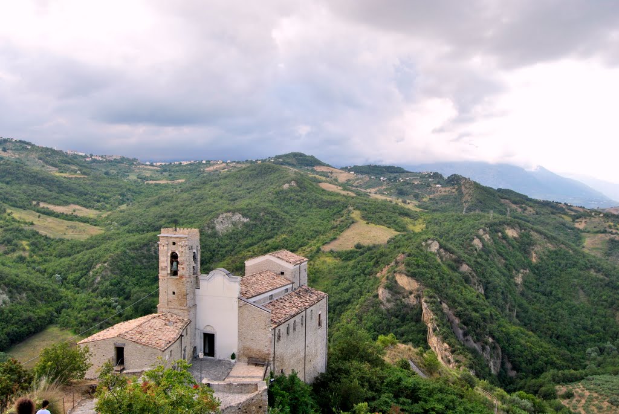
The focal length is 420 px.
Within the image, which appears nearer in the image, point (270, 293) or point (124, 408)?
point (124, 408)

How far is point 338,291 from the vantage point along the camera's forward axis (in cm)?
6694

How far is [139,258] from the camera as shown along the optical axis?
7825 centimetres

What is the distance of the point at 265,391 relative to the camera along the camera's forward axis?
2000 cm

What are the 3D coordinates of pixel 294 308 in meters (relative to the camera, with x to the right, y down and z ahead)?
(-1.01, 6.65, 27.38)

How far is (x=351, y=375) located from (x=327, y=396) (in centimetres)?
457

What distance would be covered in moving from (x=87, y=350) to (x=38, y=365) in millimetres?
2172

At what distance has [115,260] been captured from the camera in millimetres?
75062

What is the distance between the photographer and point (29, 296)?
63438mm

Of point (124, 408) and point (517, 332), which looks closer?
point (124, 408)

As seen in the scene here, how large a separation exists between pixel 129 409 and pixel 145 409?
0.51 metres

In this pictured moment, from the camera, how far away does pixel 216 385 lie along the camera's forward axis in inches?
798

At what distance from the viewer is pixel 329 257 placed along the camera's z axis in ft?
256

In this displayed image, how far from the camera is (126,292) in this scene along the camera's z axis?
70.8 m

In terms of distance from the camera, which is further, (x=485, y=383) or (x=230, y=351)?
(x=485, y=383)

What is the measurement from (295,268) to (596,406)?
142 ft

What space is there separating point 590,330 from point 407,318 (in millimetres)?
42702

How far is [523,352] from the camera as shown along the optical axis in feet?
207

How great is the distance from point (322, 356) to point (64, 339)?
42546 mm

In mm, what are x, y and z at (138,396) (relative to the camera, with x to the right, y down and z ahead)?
(-5394, 5995, 13195)

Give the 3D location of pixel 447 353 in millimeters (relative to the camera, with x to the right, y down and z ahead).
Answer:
(17812, 18865, 53875)

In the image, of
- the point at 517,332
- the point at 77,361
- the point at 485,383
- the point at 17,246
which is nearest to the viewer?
the point at 77,361

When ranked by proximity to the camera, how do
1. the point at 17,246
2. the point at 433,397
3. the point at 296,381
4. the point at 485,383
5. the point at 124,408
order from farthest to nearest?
1. the point at 17,246
2. the point at 485,383
3. the point at 433,397
4. the point at 296,381
5. the point at 124,408
